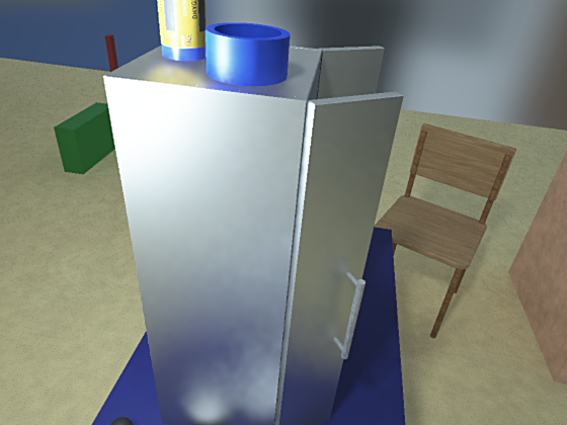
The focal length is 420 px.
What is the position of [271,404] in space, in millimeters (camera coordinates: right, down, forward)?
(-20, 335, 731)

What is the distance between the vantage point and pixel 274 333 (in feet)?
2.074

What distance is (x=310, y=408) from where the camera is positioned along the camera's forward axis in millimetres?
774

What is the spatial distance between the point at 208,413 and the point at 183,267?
0.349 metres

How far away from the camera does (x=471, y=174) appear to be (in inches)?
76.63

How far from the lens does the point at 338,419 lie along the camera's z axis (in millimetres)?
844

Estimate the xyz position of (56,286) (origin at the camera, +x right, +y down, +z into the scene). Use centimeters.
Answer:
(-112.8, 37.0, 210.9)

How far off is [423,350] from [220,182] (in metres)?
1.726

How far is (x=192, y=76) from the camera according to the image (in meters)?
0.480

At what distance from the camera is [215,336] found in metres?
0.655

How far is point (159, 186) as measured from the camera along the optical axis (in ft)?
1.703

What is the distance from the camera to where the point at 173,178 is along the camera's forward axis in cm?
51.0

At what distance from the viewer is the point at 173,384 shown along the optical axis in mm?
739

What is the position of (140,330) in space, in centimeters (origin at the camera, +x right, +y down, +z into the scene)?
(-64.9, 53.5, 191.6)

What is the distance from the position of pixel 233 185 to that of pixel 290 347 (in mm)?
282
